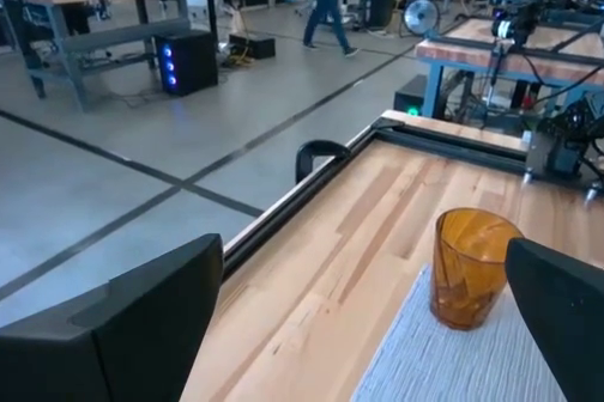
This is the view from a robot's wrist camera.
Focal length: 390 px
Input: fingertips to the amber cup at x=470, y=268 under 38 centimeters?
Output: yep
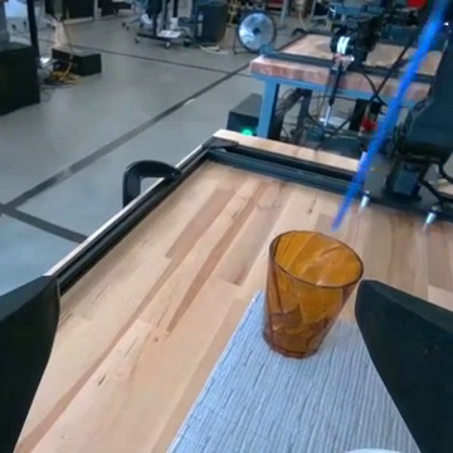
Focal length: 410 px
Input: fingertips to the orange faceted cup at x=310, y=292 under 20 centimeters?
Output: nope
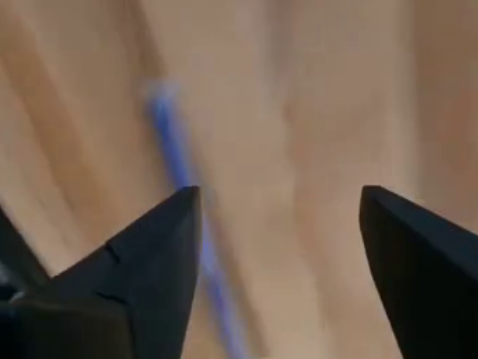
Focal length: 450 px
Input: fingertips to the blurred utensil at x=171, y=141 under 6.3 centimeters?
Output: nope
